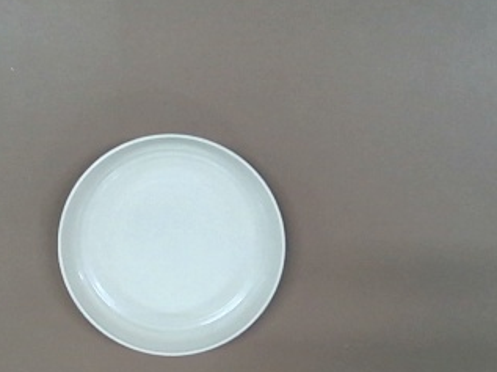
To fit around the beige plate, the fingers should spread 20 cm.
